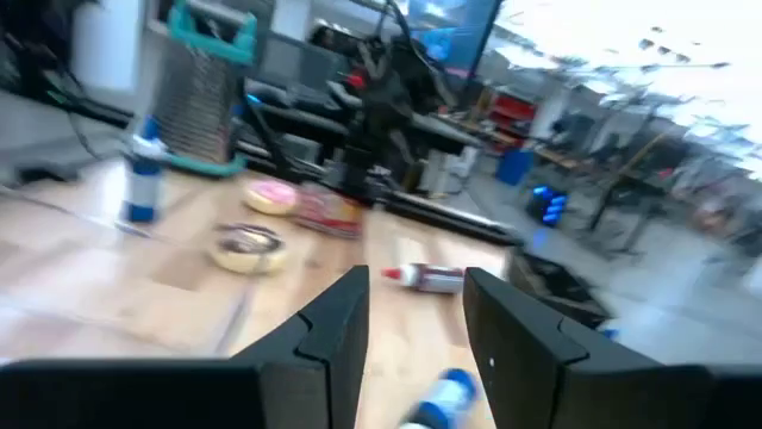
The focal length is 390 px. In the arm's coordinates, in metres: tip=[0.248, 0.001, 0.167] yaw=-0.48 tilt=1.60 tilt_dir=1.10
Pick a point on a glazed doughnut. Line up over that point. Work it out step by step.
Glazed doughnut: pixel (247, 250)
Where the gripper would land: below the image
Gap right in the image ≈ -0.109 m
Gap up in the image ≈ 0.278 m
Image right, in the arm's axes = (cos(yaw), sin(yaw)) = (cos(-0.48), sin(-0.48)) = (0.887, -0.462)
Image up, in the arm's axes = (-sin(yaw), cos(yaw)) = (0.462, 0.887)
Move = gap right × image right + gap up × image up = -0.109 × (0.887, -0.462) + 0.278 × (0.462, 0.887) = (0.032, 0.297) m
New position = tip + move = (0.248, 0.001) + (0.032, 0.297) = (0.280, 0.298) m
Distance to move = √(0.032² + 0.297²) = 0.299 m
Lined up before the move (within 0.02 m)? 0.299 ≥ 0.02, so no
